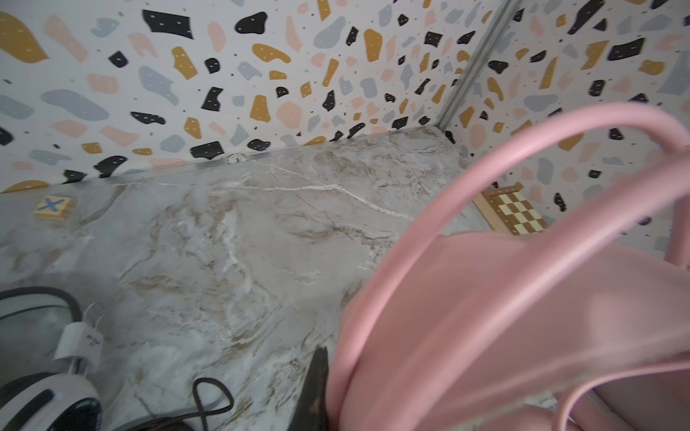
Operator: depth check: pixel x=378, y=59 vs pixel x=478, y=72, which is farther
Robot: pixel x=478, y=72
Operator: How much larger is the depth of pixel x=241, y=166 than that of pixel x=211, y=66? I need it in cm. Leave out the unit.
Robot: 10.0
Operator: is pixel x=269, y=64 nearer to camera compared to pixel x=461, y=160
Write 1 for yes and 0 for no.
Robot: 1
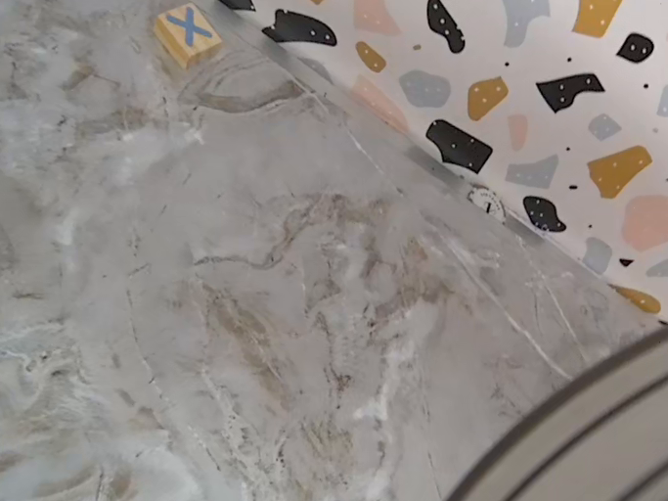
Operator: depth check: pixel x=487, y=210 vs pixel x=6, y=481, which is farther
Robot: pixel x=487, y=210
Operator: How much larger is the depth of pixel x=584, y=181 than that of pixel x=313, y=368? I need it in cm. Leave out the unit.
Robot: 14.4
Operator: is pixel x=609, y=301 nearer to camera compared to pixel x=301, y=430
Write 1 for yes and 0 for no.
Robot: 0
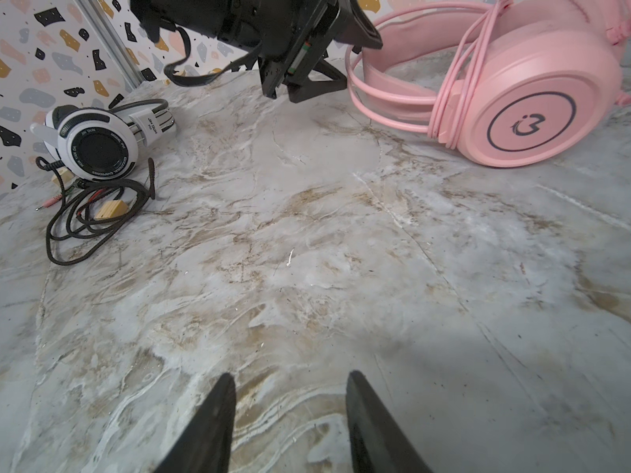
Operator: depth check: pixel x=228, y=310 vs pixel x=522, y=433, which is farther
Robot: pixel x=228, y=310
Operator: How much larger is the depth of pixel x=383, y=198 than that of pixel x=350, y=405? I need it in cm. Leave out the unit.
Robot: 17.9
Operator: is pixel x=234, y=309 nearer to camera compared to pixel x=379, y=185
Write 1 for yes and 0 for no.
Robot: 1
